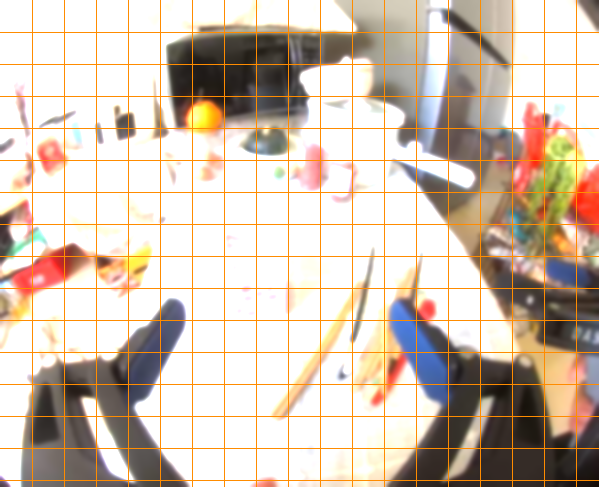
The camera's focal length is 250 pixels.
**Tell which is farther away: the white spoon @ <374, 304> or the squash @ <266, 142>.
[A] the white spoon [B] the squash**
B

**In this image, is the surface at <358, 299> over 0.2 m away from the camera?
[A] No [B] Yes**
B

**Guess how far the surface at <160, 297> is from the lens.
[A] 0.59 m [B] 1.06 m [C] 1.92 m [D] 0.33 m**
D

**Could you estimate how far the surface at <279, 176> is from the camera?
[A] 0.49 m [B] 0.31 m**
A

